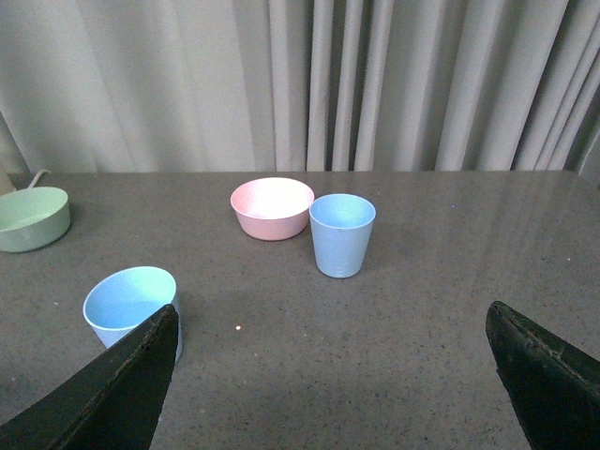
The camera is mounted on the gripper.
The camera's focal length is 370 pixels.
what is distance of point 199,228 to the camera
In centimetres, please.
The depth of point 199,228 is 55.5 centimeters.

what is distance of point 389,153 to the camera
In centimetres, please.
The depth of point 389,153 is 71.8 centimeters.

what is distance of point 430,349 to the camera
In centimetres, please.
The depth of point 430,349 is 36.9 centimeters.

